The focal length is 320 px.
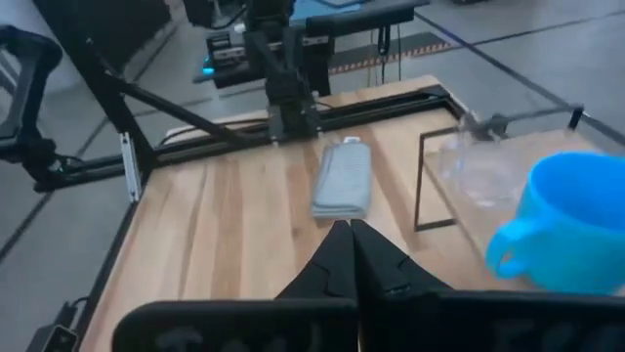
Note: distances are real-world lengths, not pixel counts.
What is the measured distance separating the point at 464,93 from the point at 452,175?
8.038 ft

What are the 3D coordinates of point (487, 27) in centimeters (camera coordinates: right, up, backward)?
(187.3, 161.2, -338.8)

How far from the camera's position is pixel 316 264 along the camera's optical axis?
2.87 inches

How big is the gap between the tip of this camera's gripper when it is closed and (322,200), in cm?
44.8

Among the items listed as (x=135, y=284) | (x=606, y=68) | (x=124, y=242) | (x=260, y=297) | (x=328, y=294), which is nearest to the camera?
(x=328, y=294)

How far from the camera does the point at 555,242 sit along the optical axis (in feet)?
0.720

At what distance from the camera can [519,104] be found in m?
2.281

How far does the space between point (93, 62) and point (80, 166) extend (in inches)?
12.26

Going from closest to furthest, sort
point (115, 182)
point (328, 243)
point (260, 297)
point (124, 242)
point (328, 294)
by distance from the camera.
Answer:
point (328, 294)
point (328, 243)
point (260, 297)
point (124, 242)
point (115, 182)

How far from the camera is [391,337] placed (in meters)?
0.063

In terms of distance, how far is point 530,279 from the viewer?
264 millimetres

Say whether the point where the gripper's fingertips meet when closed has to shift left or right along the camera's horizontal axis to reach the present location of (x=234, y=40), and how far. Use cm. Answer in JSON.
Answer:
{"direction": "left", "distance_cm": 12.7}

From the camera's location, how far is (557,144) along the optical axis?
15.68 inches

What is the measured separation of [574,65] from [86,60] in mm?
3283

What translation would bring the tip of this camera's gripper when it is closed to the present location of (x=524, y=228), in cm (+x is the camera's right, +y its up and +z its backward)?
(13.8, -1.7, -11.3)

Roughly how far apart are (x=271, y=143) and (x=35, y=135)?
534 millimetres

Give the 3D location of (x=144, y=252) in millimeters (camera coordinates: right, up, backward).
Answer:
(-304, -134, -566)

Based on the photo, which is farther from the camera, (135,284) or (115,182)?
(115,182)

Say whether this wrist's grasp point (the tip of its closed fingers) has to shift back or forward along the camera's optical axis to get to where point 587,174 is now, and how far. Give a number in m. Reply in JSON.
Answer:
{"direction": "forward", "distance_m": 0.143}

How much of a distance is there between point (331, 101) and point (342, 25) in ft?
0.990

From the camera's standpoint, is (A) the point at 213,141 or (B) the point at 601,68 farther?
(B) the point at 601,68

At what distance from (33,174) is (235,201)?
1.662 ft

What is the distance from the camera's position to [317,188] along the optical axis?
23.10 inches

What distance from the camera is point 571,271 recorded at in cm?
22.5

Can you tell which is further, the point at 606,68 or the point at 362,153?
the point at 606,68

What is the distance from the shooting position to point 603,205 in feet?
0.818

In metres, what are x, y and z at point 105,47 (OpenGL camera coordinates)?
(-0.424, 0.266, -0.643)
